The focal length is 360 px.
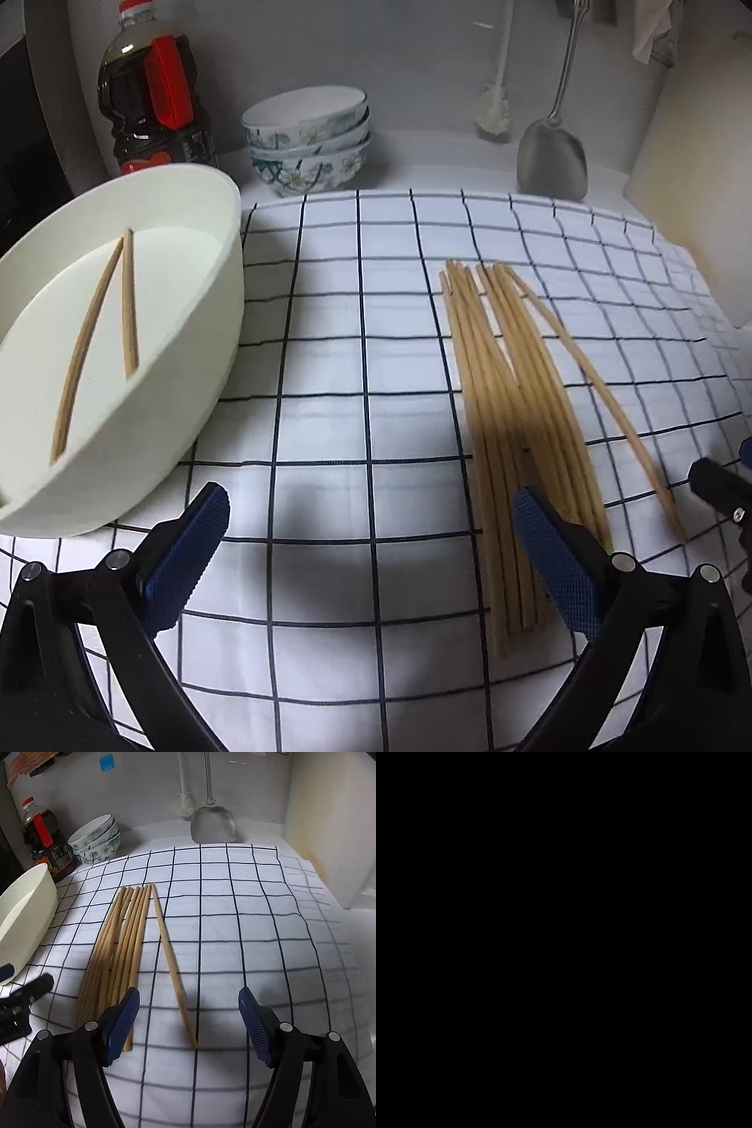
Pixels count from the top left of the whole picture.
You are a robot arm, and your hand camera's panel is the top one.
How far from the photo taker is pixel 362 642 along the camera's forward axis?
12.0cm

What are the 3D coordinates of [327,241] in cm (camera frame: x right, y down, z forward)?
(-3.8, -10.4, 26.0)

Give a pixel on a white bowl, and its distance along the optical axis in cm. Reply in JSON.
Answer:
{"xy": [187, 371], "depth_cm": 12.7}

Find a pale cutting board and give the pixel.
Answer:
(731, 174)

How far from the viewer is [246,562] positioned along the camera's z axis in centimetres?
13.8

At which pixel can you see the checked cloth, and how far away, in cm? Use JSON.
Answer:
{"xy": [348, 359], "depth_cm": 20.3}

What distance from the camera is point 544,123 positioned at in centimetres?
27.6

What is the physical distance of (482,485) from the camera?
16.2 centimetres

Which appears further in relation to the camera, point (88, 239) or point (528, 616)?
point (88, 239)

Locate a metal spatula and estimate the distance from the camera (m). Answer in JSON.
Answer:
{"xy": [551, 157], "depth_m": 0.281}

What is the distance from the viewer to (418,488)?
0.16 m

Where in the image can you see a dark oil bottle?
[152,98]

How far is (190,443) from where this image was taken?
0.16 meters

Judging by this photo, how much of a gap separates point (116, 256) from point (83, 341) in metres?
0.09

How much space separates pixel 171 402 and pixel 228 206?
12.5cm

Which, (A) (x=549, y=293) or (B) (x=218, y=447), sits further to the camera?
(A) (x=549, y=293)

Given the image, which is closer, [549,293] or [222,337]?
[222,337]

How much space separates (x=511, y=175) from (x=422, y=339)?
309 mm

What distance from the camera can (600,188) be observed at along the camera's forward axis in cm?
39.0

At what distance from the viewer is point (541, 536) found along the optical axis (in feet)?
0.28

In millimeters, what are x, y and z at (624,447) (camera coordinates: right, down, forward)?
(150, 42, 174)

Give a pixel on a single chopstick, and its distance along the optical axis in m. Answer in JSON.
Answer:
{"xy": [604, 394], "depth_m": 0.193}

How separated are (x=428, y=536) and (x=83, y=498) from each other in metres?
0.15
